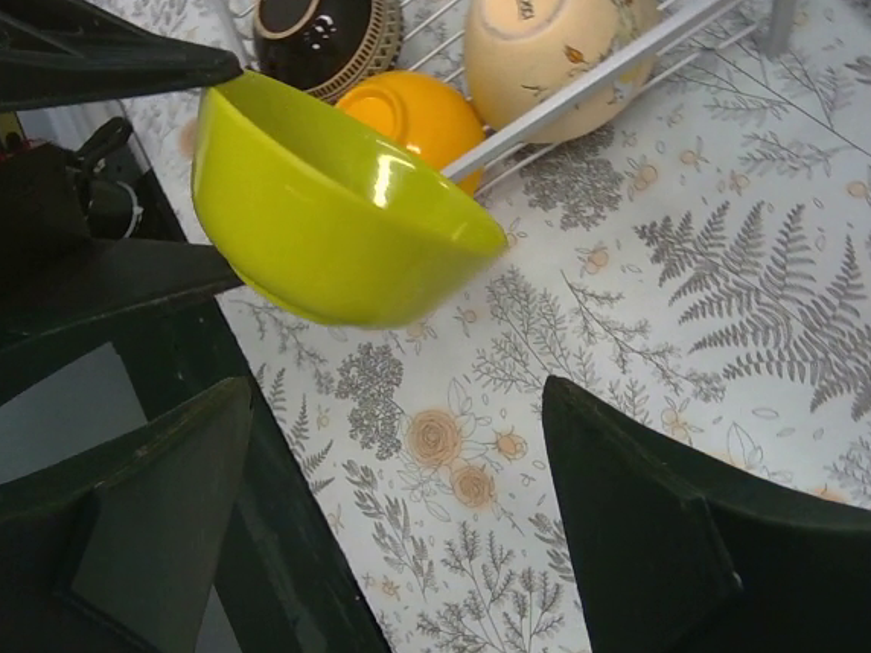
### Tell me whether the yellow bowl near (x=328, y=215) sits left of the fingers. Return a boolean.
True

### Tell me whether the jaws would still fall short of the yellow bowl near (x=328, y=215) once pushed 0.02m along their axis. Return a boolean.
True

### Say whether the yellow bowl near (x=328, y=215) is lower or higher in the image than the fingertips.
Higher.

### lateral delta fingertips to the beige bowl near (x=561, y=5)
Right by 0.080m.

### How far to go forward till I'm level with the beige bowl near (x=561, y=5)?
0.226m.

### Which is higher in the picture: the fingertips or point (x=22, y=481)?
The fingertips.

